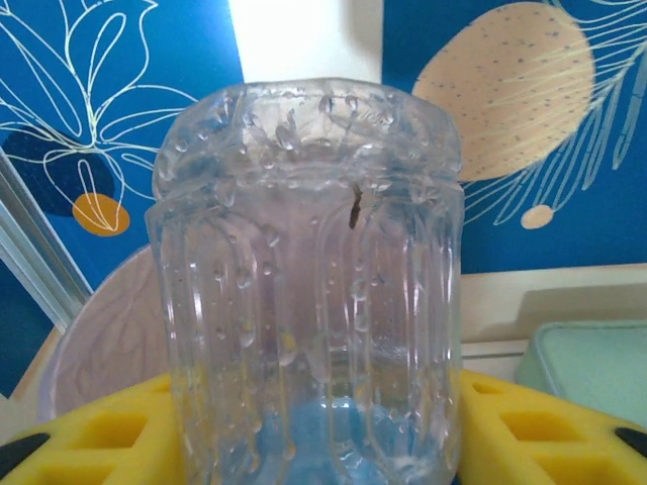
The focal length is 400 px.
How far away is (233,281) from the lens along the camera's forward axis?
0.07m

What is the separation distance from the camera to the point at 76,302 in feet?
1.65

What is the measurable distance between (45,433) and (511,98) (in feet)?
1.36

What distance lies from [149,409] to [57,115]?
39.6cm

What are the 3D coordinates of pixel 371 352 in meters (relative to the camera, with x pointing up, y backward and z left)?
(-0.018, -0.066, -0.008)

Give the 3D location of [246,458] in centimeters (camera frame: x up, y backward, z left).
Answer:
(-3.7, -6.7, 1.3)

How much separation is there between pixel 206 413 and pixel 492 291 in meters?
0.54

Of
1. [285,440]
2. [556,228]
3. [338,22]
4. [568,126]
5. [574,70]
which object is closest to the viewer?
[285,440]

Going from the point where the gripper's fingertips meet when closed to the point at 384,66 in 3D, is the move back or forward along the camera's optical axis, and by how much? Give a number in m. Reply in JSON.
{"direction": "forward", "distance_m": 0.257}

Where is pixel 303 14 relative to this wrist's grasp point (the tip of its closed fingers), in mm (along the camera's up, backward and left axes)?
(220, -228, 18)

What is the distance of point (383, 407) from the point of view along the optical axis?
0.215 feet

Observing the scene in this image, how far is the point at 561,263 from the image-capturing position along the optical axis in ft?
1.68

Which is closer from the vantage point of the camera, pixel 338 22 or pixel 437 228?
pixel 437 228

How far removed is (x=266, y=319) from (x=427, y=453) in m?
0.04

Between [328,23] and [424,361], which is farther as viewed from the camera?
[328,23]

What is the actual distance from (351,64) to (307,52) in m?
0.04

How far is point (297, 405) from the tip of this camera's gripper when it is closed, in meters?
0.03

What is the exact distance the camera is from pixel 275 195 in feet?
0.22

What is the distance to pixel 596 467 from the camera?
0.189 feet

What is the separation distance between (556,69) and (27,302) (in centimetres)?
60.6

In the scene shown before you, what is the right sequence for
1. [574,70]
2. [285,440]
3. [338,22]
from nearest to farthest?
[285,440], [338,22], [574,70]

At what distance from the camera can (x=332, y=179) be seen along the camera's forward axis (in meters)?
0.07

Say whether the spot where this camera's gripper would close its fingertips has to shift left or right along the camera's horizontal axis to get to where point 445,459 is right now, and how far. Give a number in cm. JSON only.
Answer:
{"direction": "right", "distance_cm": 1.9}

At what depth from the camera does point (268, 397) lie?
66mm

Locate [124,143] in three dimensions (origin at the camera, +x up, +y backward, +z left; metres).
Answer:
(0.097, -0.389, 0.196)

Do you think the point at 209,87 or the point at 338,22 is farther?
the point at 209,87

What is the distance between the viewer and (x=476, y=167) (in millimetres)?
419
